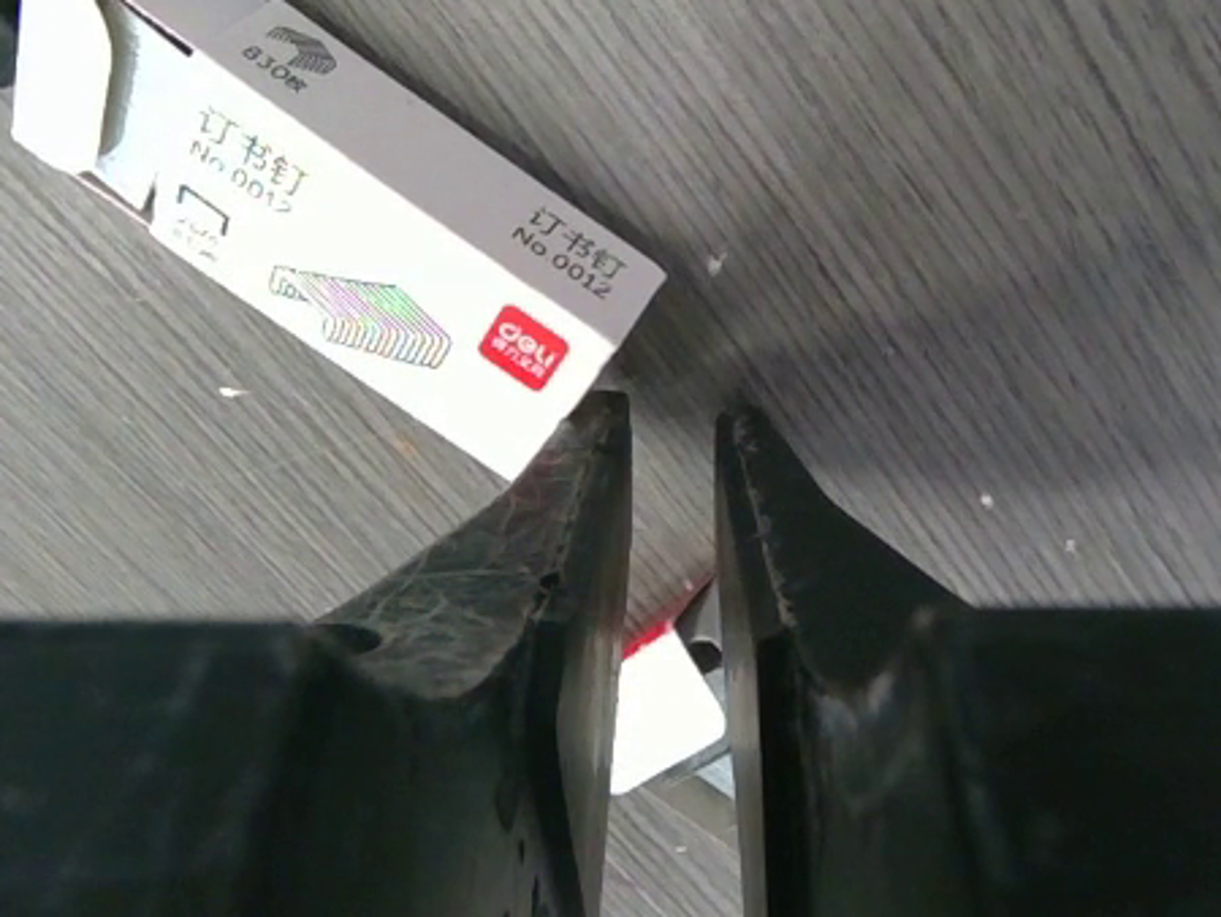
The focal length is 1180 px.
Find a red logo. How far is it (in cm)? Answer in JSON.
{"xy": [525, 348], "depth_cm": 12.7}
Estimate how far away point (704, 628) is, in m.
0.158
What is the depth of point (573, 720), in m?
0.085
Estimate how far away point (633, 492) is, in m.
0.163
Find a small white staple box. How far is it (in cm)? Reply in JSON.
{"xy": [310, 185], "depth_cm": 12.5}
